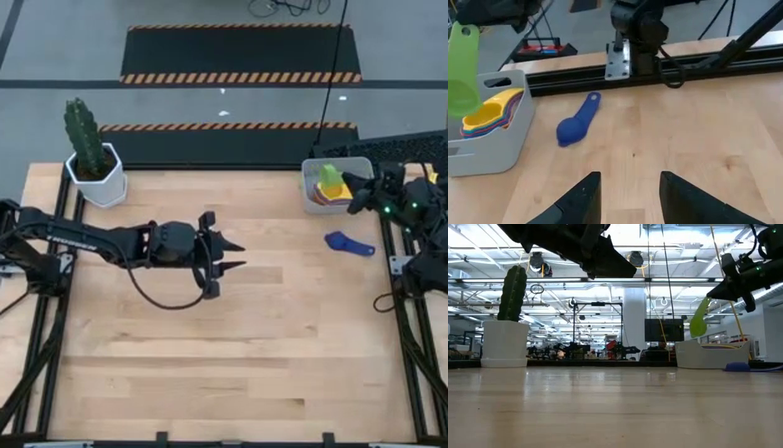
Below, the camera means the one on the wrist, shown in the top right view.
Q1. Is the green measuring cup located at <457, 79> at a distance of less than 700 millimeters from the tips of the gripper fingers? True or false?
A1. true

